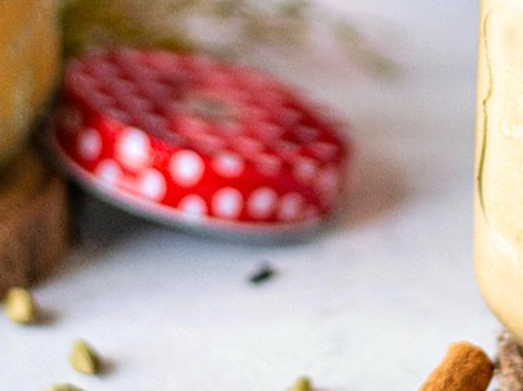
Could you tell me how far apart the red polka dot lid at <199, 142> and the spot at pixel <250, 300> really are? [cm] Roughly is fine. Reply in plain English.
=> A straight line from the red polka dot lid at <199, 142> to the spot at pixel <250, 300> would be 4 cm long.
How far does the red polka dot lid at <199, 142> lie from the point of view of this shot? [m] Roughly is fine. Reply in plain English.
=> The estimated depth of the red polka dot lid at <199, 142> from the camera is 0.65 m.
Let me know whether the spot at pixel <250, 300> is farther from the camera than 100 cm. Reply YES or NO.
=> NO
